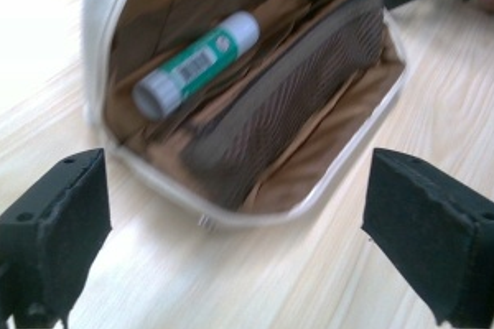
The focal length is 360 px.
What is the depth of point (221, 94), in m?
0.191
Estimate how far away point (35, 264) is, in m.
0.066
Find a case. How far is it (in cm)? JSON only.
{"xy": [244, 157], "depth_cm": 16.5}
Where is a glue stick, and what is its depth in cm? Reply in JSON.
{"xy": [183, 74], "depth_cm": 20.5}
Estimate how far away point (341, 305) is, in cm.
17.0
